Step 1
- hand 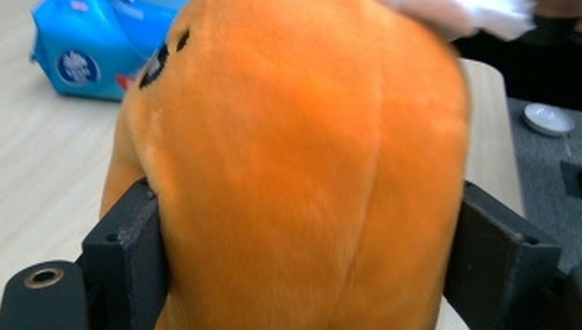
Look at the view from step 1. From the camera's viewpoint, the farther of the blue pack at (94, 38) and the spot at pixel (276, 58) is the blue pack at (94, 38).
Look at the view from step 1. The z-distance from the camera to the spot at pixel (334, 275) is 3 in.
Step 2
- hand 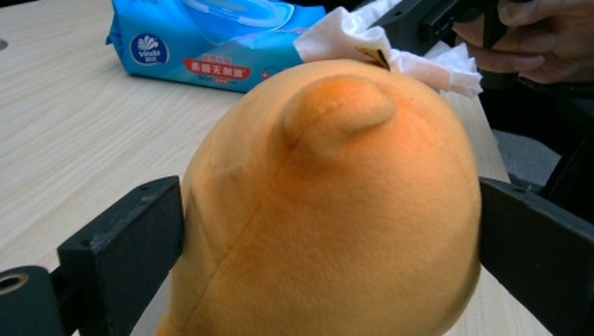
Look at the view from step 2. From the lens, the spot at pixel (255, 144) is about 3 in away.
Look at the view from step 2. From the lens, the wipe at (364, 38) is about 4 in away.
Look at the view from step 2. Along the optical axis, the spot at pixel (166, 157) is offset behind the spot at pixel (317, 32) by 4 in.
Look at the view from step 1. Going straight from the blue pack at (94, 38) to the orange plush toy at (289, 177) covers 11 in.
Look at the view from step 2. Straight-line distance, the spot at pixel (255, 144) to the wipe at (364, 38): 2 in.
